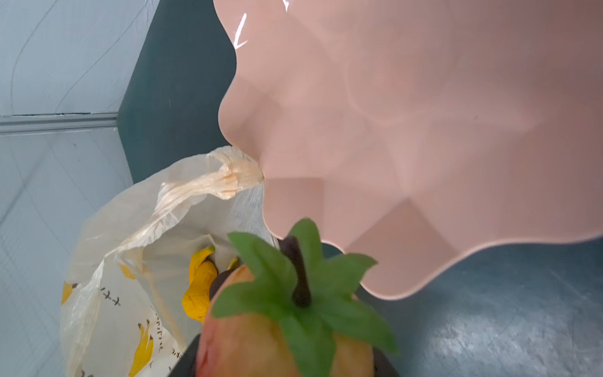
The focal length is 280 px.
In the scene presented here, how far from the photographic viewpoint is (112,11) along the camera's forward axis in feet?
1.45

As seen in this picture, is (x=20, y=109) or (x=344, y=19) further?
(x=20, y=109)

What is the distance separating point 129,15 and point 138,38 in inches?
2.33

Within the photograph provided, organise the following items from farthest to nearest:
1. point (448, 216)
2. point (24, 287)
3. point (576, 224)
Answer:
point (24, 287), point (448, 216), point (576, 224)

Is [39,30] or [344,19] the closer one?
[344,19]

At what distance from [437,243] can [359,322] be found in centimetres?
9.8

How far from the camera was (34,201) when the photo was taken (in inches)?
23.95

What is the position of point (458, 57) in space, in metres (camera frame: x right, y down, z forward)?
(0.088, -0.069, 0.166)

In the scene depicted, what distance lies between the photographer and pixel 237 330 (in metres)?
0.06

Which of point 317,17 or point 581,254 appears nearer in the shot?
point 581,254

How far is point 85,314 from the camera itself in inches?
8.76

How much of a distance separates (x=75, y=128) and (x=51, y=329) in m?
0.46

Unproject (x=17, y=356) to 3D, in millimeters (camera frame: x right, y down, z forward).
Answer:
(-602, 333, 543)

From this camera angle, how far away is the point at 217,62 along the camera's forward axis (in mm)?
353

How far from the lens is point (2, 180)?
58.0 cm

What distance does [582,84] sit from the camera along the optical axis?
0.11 meters

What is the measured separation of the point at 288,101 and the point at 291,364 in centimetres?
21.0

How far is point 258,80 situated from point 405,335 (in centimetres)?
23.2

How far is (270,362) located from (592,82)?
0.14 meters

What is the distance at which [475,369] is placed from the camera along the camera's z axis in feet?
0.66

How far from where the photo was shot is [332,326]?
68mm

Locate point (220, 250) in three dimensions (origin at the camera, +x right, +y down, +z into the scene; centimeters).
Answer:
(-12.4, 8.8, 41.5)

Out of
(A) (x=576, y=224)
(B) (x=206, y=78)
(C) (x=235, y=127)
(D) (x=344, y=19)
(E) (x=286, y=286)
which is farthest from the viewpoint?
(B) (x=206, y=78)
